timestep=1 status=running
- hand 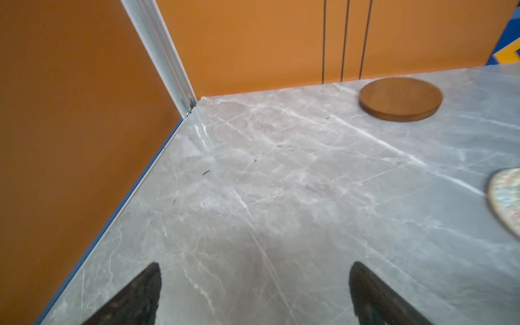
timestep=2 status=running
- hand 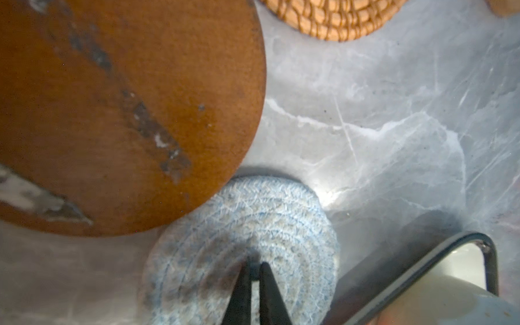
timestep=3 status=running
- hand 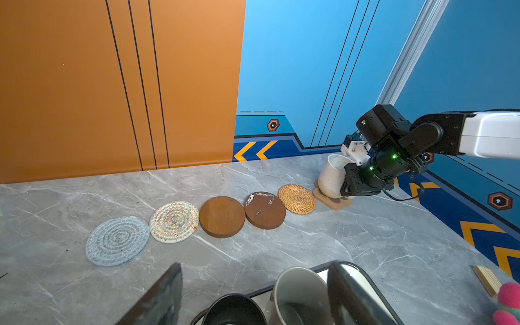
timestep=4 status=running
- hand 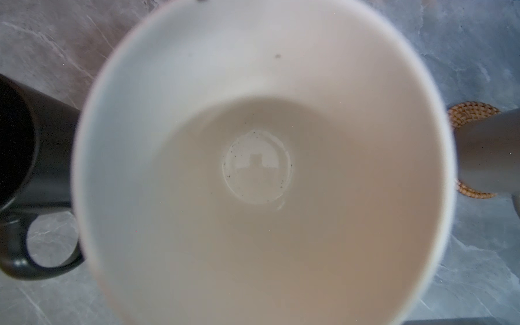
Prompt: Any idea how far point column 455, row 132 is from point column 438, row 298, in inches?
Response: 6.9

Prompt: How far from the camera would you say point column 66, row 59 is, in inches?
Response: 8.2

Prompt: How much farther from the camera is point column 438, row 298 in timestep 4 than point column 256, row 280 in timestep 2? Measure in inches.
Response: 4.9

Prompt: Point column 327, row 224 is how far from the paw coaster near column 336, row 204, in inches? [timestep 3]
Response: 3.1

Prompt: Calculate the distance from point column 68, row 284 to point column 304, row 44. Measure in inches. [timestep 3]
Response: 27.8

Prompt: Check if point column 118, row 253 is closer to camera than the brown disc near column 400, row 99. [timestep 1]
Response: Yes

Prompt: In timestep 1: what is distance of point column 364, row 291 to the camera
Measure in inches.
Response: 3.3

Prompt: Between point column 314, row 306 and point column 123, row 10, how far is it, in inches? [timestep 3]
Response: 23.6

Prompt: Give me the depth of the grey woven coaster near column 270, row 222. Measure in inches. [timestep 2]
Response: 3.7

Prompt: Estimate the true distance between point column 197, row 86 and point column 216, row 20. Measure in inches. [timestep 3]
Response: 5.8

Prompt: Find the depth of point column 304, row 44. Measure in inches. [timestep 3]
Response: 21.8

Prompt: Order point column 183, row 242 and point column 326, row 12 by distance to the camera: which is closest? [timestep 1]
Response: point column 183, row 242

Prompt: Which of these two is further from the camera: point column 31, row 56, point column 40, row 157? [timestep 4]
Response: point column 31, row 56

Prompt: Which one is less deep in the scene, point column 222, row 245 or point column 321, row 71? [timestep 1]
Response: point column 222, row 245

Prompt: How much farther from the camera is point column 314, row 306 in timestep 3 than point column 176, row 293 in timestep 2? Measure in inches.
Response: 7.9

